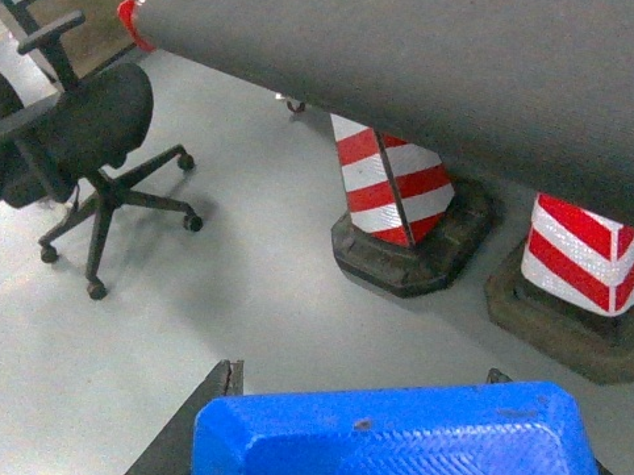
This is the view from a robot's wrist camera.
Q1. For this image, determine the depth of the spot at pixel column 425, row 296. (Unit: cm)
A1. Somewhere near 128.6 cm.

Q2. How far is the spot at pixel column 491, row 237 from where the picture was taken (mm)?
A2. Roughly 1344 mm.

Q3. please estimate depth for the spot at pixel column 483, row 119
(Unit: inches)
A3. Depth: 17.8 in.

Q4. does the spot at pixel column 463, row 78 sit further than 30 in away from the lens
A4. No.

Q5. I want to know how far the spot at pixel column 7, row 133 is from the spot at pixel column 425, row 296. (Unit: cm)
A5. Somewhere around 108.1 cm.

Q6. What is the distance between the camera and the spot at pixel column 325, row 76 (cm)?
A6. Roughly 60.4 cm.

